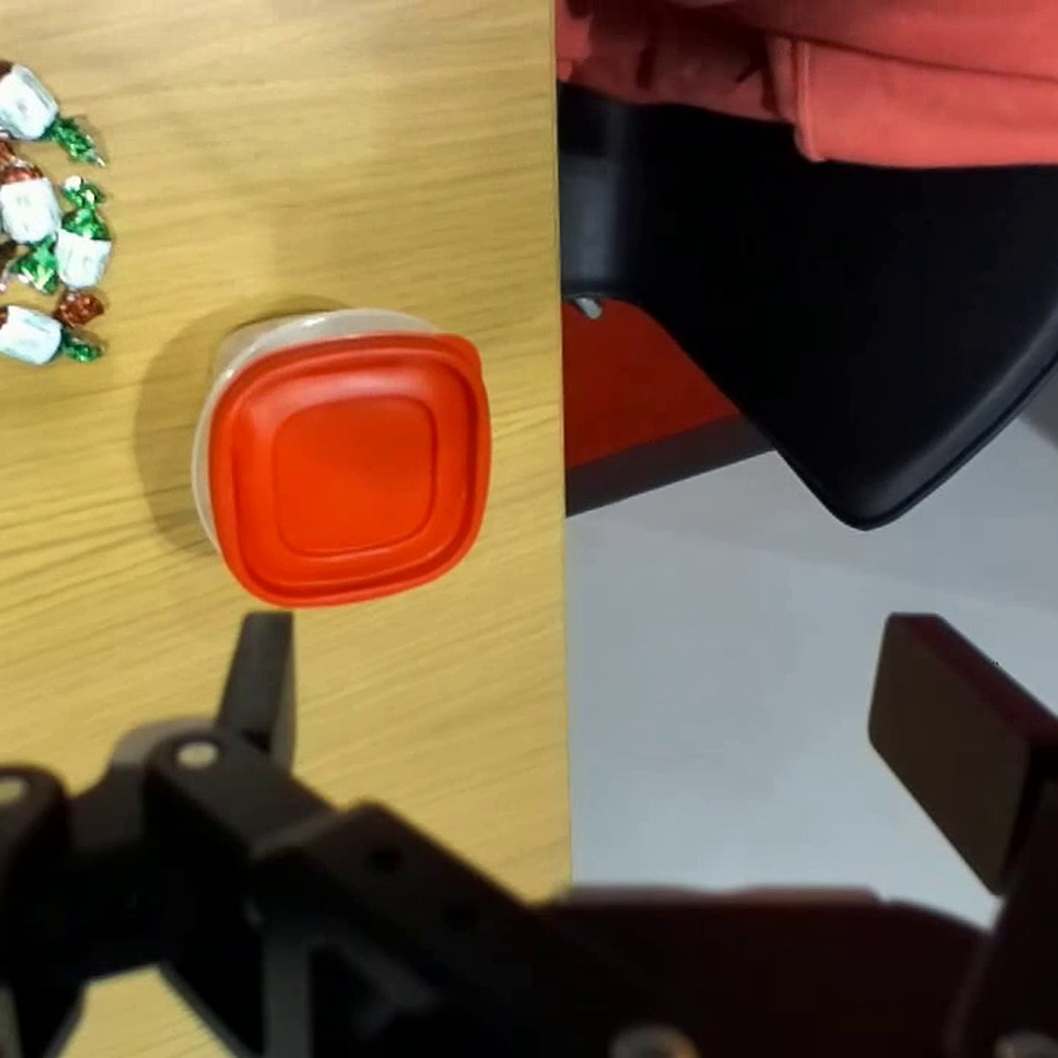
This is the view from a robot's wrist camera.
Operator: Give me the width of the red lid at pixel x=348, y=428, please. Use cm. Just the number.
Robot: 11.4
